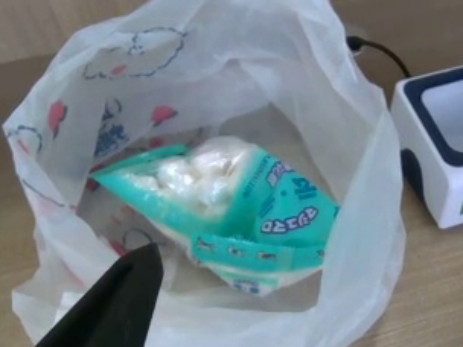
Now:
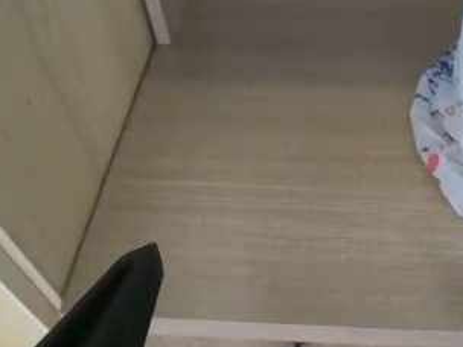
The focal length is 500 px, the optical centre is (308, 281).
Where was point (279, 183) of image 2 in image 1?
out of view
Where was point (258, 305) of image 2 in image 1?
out of view
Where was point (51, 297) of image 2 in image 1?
out of view
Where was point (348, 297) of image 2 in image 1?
out of view
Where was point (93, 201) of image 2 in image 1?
out of view
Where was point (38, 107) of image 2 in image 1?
out of view
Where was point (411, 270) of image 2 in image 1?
out of view
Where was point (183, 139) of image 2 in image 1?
out of view
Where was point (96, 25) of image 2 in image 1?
out of view
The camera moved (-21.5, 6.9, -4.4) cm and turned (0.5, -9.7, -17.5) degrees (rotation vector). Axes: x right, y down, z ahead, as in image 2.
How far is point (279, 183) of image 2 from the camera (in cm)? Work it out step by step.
Same point in image 1: out of view, so can't triangulate
Depth by eye ≈ 41.9 cm
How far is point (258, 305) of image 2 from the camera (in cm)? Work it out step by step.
Same point in image 1: out of view, so can't triangulate
Depth by eye ≈ 35.9 cm
